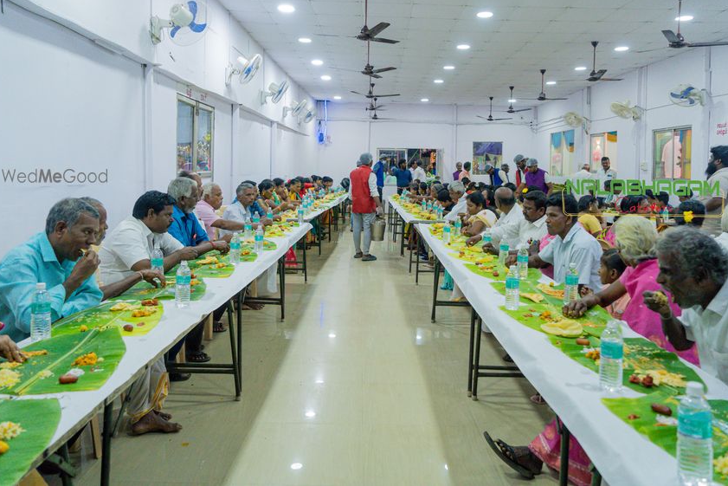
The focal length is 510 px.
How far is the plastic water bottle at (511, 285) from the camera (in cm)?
272.1
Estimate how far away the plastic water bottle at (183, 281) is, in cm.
252.1
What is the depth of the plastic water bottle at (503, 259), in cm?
380.9
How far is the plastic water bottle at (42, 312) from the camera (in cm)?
198.0
